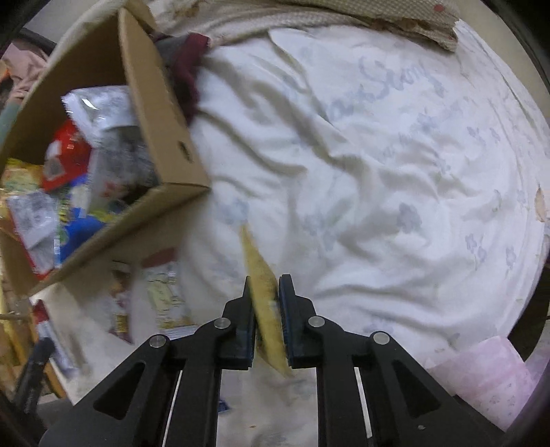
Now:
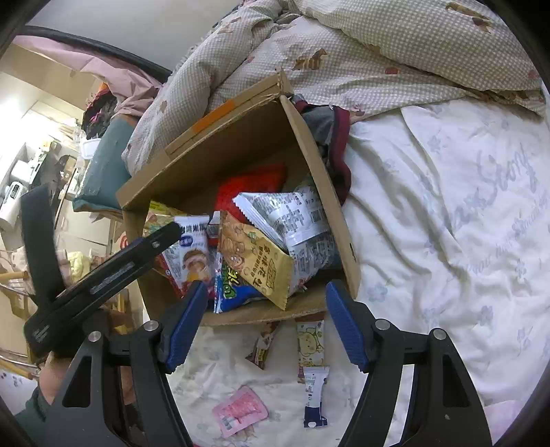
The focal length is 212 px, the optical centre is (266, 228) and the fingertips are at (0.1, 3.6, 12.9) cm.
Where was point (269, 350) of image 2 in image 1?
[128, 316]
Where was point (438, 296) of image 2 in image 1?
[324, 198]
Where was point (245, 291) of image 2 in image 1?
[75, 228]
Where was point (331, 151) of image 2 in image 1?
[175, 68]
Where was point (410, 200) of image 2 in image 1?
[267, 96]
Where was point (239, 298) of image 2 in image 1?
[72, 241]
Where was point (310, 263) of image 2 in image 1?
[123, 164]
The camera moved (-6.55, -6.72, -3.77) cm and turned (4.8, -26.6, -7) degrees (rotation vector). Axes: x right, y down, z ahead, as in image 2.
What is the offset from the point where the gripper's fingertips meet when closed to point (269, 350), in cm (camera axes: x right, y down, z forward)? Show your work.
In image 1: (128, 316)
Lens distortion: too large to triangulate
Depth ≈ 24.6 cm
Right of the camera ≈ 0.4 cm
Down from the camera ≈ 16.0 cm
Offset = (right, down, depth) − fingertips = (0.4, 16.0, 24.6) − (0.1, 3.6, 12.9) = (0.3, 12.4, 11.7) cm
Is that point where the fingertips would close? no
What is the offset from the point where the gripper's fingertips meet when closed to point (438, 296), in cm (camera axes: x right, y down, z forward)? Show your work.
In image 1: (324, 198)
Lens distortion: too large to triangulate
Depth ≈ 14.7 cm
Right of the camera ≈ 16.7 cm
Down from the camera ≈ 6.6 cm
Offset = (right, down, depth) − fingertips = (16.7, 6.6, 14.7) − (0.1, 3.6, 12.9) = (16.6, 3.0, 1.8) cm
Is that point where the fingertips would close? no
